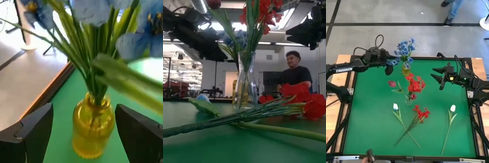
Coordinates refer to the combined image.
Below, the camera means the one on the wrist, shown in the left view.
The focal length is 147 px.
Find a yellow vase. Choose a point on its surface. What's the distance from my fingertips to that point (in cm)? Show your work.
Where the fingertips would meet: pixel (85, 109), depth ≈ 11.0 cm
Yellow vase: pixel (93, 124), depth ≈ 20.1 cm
Forward = object depth − fingertip depth = 20.1 − 11.0 = 9.1 cm
Right of the fingertips ≈ 2.0 cm
Down from the fingertips ≈ 3.8 cm
Distance = √(forward² + right² + down²) = √(9.1² + 2.0² + 3.8²) = 10.1 cm
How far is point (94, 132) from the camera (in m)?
0.202
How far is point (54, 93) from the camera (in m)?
0.380
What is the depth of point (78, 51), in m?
0.142
